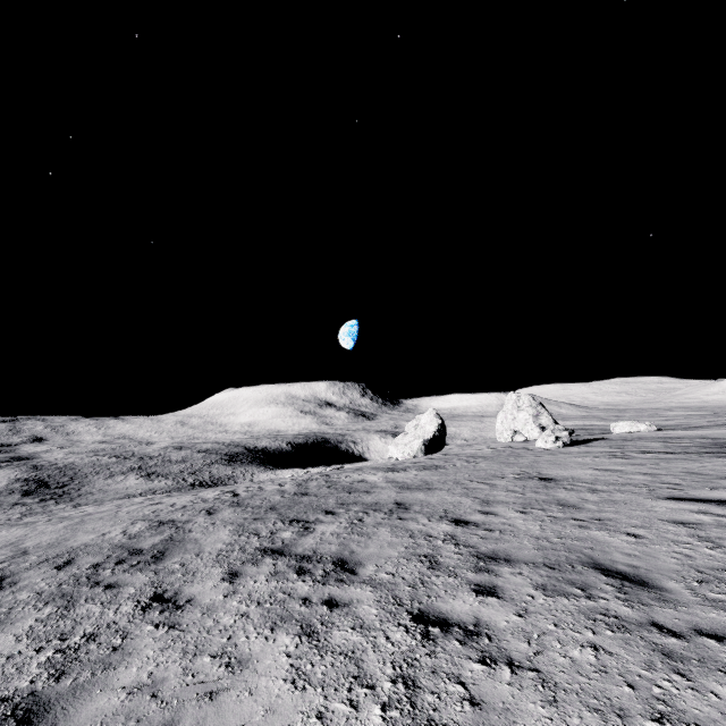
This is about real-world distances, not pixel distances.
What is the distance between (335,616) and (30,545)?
9920 mm

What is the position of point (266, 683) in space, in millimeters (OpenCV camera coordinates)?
(-947, 3128, 3543)

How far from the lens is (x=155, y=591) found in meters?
5.82

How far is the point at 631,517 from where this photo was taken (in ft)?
24.3

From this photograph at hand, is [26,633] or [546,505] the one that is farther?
[546,505]

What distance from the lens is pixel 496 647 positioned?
3705mm

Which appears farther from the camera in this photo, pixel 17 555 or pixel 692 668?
pixel 17 555

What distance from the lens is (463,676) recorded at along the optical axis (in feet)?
11.0

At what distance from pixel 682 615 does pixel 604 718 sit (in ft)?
6.66

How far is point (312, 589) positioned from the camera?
17.7 feet

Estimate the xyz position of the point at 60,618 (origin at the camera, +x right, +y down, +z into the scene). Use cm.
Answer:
(-433, 366, 520)

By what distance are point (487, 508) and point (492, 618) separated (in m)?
5.25

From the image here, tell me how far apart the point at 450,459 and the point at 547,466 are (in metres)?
6.83

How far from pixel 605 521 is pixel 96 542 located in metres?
11.7

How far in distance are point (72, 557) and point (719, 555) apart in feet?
39.6

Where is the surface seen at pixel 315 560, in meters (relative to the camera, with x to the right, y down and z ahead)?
(-0.85, 3.56, 6.52)

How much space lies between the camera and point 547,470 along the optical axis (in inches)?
554

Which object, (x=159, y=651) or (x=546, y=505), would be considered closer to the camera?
(x=159, y=651)

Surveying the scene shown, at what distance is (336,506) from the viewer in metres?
10.9

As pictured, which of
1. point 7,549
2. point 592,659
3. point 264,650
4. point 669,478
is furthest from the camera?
point 669,478

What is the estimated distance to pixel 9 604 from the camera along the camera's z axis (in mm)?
5820

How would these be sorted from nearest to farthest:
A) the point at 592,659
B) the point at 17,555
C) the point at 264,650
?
1. the point at 592,659
2. the point at 264,650
3. the point at 17,555

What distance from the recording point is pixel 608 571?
5172mm
